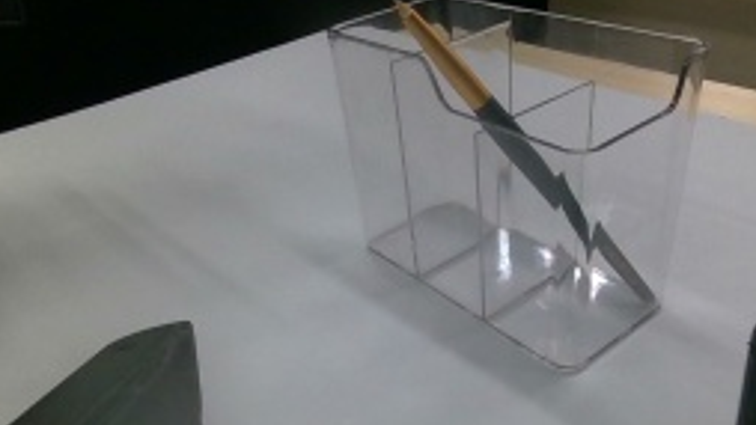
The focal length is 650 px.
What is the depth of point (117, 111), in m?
0.51
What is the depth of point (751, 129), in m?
0.37
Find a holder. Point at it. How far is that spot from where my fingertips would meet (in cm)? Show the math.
Where the fingertips would meet: pixel (464, 349), depth ~ 11.2 cm
Holder: pixel (546, 260), depth ~ 20.7 cm
Forward = object depth - fingertip depth = 20.7 - 11.2 = 9.5 cm
Right of the fingertips ~ 3.4 cm
Down from the fingertips ~ -2.3 cm
Straight-line distance = sqrt(forward**2 + right**2 + down**2) = sqrt(9.5**2 + 3.4**2 + (-2.3)**2) = 10.3 cm
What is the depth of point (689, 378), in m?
0.22
